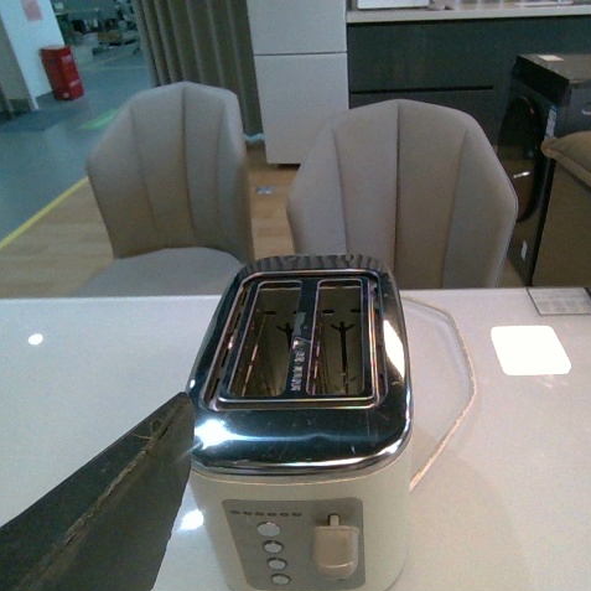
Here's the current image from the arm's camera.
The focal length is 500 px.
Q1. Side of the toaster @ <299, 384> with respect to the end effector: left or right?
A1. Left, as far as I can tell.

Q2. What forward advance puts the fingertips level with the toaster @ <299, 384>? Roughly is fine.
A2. 18 centimeters forward.

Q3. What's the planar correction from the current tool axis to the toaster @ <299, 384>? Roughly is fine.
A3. It's 5 centimeters left and 14 centimeters down.

